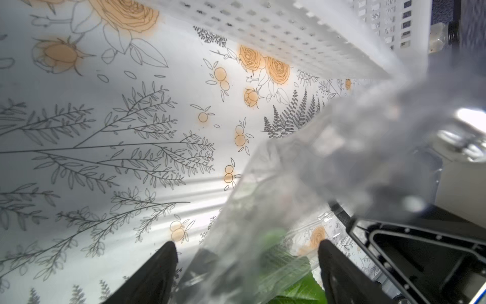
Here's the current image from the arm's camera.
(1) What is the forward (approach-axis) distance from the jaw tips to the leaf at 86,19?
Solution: 2.6 inches.
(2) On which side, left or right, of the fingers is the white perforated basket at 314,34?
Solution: Right, that's it.
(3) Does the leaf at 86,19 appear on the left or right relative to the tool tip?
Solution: Left!
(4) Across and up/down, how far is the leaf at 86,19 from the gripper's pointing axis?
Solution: The gripper should go 3.9 inches left and 4.3 inches up.
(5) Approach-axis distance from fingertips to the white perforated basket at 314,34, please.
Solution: About 2.8 inches along the axis.
